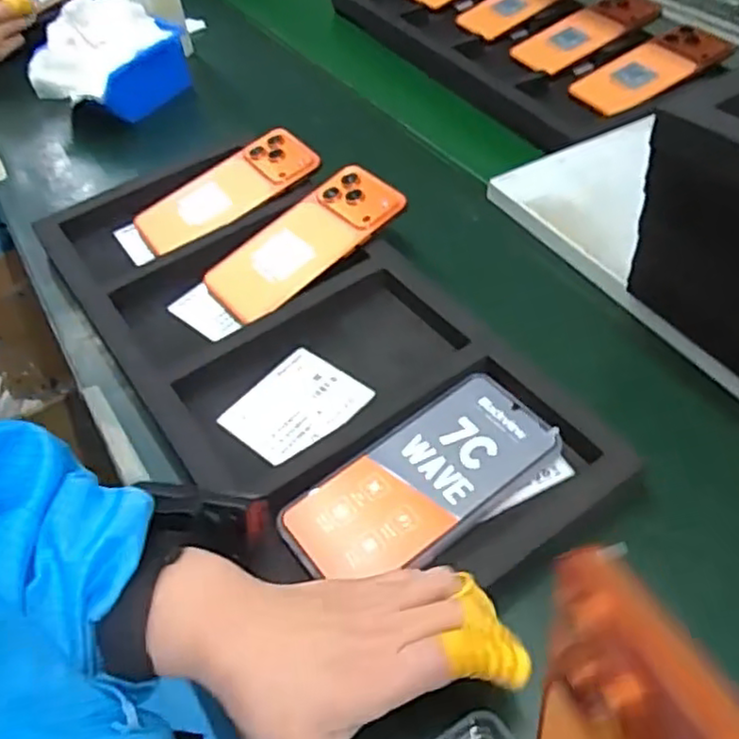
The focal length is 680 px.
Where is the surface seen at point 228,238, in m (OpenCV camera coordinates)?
(-0.117, -0.109, 0.566)

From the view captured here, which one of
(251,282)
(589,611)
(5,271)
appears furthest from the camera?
(5,271)

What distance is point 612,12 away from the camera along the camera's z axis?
2.593 feet

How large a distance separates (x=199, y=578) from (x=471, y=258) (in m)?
0.354

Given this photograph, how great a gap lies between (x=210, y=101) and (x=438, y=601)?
0.714m

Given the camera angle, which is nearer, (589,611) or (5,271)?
(589,611)

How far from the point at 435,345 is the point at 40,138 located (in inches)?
22.94

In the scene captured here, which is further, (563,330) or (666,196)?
(563,330)

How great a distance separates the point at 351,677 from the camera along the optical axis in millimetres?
283

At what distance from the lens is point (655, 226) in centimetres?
41.4

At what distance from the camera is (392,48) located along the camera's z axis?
0.848 m

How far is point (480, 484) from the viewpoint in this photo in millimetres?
399

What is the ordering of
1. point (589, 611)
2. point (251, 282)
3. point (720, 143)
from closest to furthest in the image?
point (589, 611), point (720, 143), point (251, 282)

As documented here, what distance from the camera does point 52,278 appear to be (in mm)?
576

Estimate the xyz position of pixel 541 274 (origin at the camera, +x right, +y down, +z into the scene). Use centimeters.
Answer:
(13.4, -7.4, 52.8)

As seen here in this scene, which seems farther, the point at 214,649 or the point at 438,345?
the point at 438,345

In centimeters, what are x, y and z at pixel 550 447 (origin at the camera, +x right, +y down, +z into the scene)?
(10.9, 4.7, 40.9)

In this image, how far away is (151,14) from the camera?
0.774m

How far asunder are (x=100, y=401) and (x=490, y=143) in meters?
0.506

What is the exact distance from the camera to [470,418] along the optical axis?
16.88 inches

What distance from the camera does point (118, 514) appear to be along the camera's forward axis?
0.303 meters

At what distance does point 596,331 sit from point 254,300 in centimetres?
25.5

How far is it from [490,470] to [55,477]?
23.6cm
